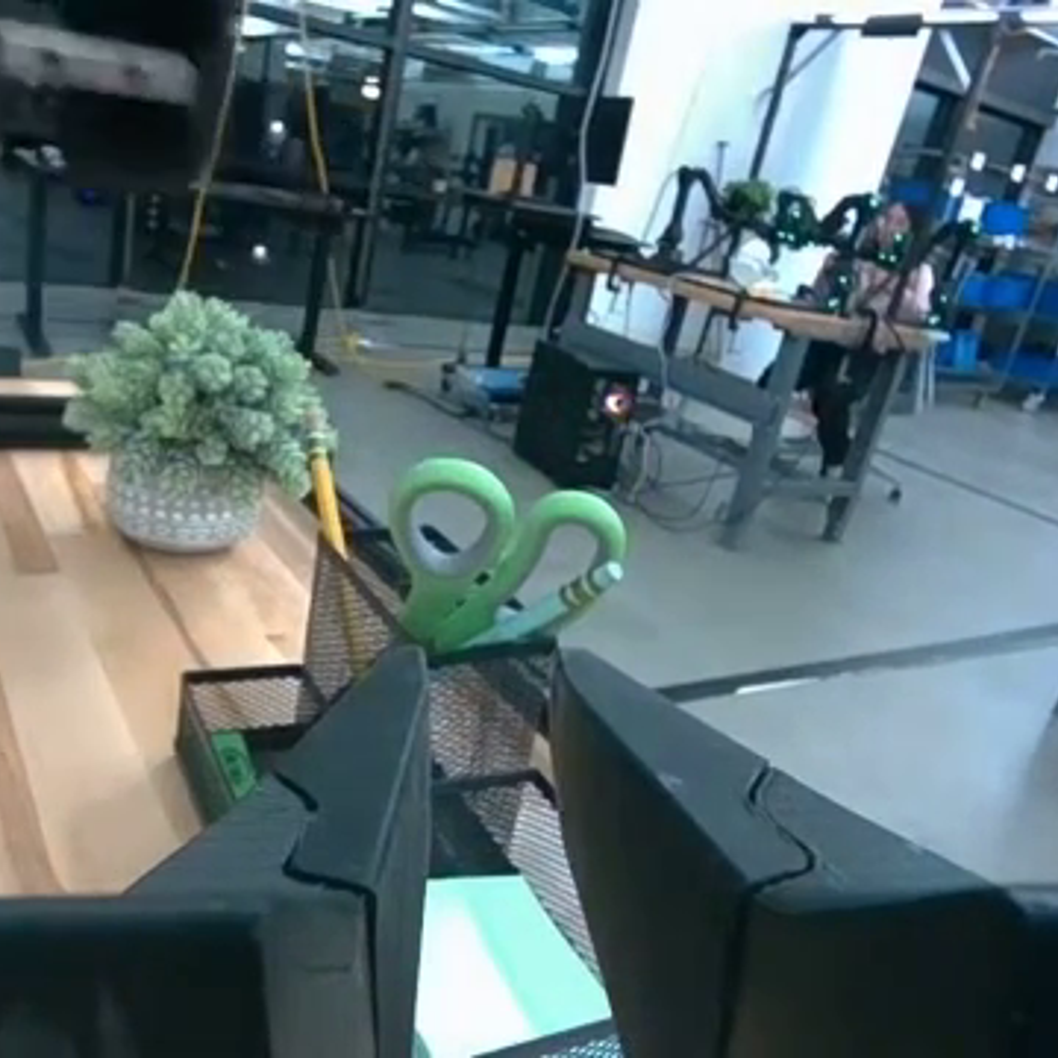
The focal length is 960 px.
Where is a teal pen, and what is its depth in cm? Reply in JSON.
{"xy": [551, 612], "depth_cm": 32.0}
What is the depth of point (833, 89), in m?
4.03
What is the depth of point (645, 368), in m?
3.50
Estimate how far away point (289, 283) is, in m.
4.80
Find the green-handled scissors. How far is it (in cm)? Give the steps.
Location: (465, 583)
Edge pixels: (452, 459), (519, 587)
Span in the image = sqrt((519 - 452)^2 + (587 - 459)^2) = 144 px
Physical span ≈ 4.8 cm
Depth = focal length * physical span / span in the image = 960 * 4.8 / 144 = 32.0 cm
